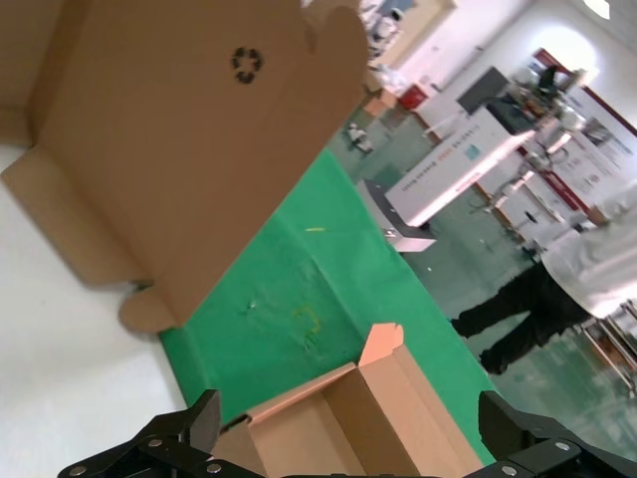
**Question:** What's farther from the viewpoint: the spot at pixel (125, 201) or the box near (328, 423)?
**Answer:** the box near (328, 423)

**Question:** If I drew a straight line from the spot at pixel (539, 47) to the box near (328, 423), how long would it be? Measure in millimeters. No need to be exact.
**Answer:** 6769 millimetres

**Question:** Give me the range from the camera to the spot at pixel (325, 91). Measure in millimeters. No need to be exact.
**Answer:** 230 millimetres

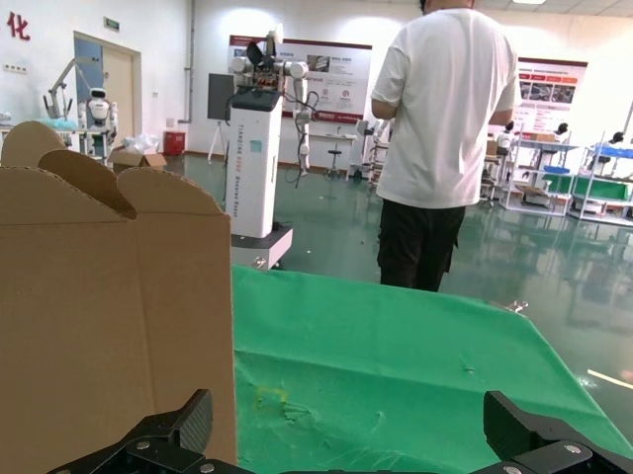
**Question:** What's farther from the viewpoint: the person near (440, 148) or the spot at pixel (64, 210)?
**Answer:** the person near (440, 148)

**Question:** If I drew a straight line from the spot at pixel (23, 197) to the person near (440, 148), how long would it be? Measure in millimeters. No need to be exact.
**Answer:** 1223 millimetres

**Question:** Give me the range from the camera to the spot at pixel (589, 217). Measure in millimeters. No need to be exact.
**Answer:** 5251 millimetres

